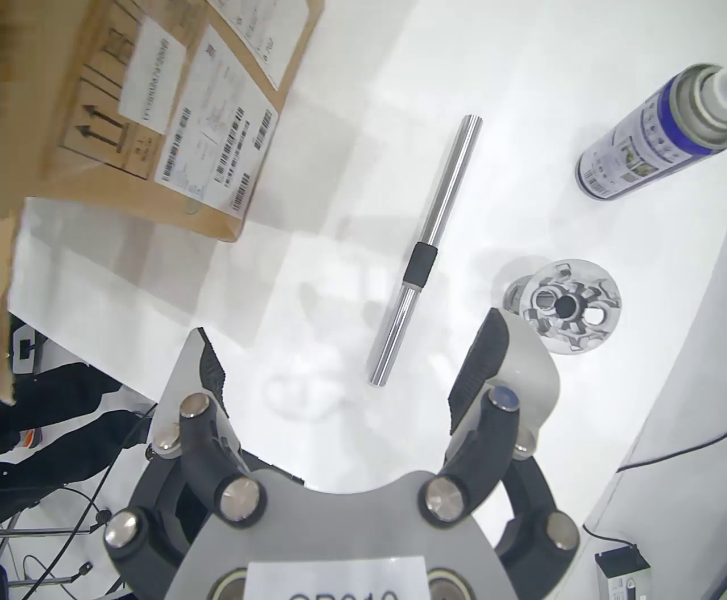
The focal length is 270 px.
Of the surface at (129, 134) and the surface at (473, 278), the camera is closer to the surface at (129, 134).
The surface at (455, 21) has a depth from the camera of 0.208 meters.
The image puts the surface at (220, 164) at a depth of 0.209 meters.
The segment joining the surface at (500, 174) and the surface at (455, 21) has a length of 0.139 meters.
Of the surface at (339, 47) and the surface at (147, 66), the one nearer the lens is the surface at (147, 66).
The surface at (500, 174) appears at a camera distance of 0.211 meters.
